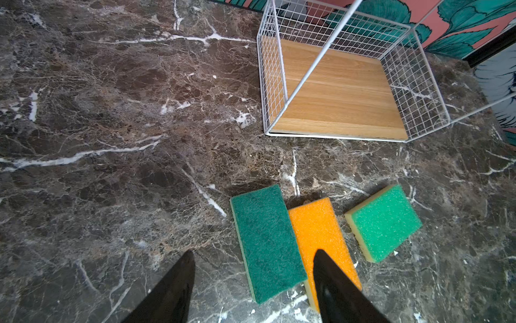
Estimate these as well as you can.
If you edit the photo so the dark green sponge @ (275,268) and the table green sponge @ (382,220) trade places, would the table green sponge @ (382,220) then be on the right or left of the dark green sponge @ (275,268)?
Left.

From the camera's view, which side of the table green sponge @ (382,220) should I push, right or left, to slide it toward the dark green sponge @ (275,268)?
Right.

